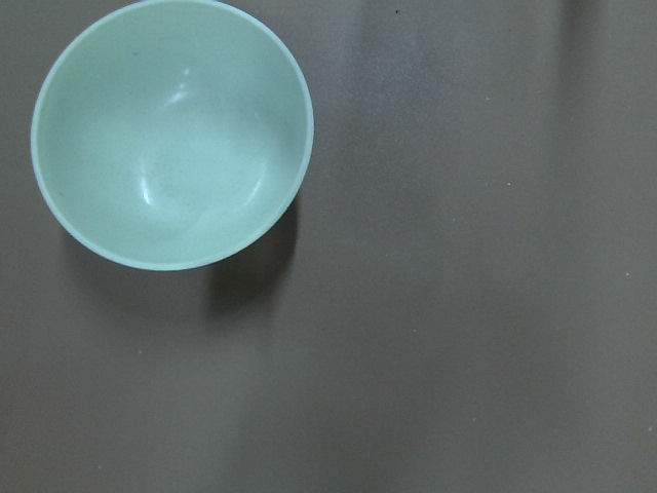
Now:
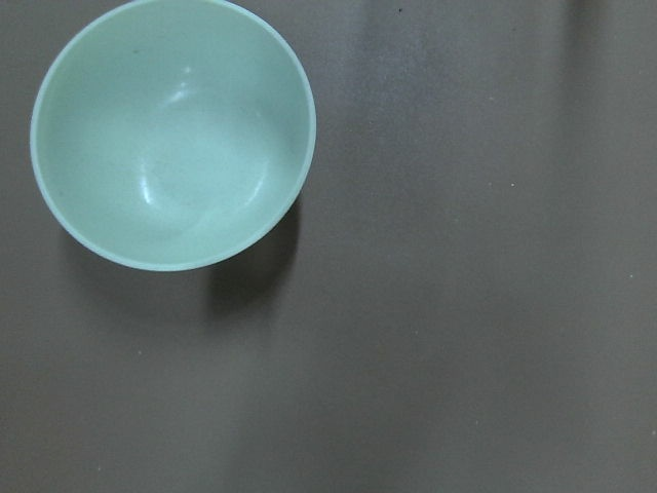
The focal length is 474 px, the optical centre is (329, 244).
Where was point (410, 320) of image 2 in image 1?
[407, 319]
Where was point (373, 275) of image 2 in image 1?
[371, 274]
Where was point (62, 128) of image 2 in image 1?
[62, 130]
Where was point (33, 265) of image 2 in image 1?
[34, 265]
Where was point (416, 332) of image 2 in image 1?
[414, 330]
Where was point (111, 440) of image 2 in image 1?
[111, 438]
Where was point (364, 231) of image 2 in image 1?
[362, 231]
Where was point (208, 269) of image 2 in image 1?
[208, 269]
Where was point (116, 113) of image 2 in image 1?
[116, 114]
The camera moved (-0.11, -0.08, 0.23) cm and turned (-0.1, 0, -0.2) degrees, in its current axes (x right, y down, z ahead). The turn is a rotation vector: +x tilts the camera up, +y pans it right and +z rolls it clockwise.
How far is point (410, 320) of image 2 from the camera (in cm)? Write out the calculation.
Match in image 1: (407, 319)
Lens distortion: small
Corrected for the turn = (407, 319) rotated by (0.1, 0, 0.2) degrees = (407, 318)
Parallax in x = 407 − 410 = -3 px, too small to triangulate
Estimated depth ≈ 26.4 cm
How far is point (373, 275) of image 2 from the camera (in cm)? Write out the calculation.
Match in image 1: (371, 274)
Lens distortion: small
Corrected for the turn = (371, 274) rotated by (0.1, 0, 0.2) degrees = (371, 273)
Parallax in x = 371 − 373 = -2 px, too small to triangulate
Estimated depth ≈ 26.8 cm
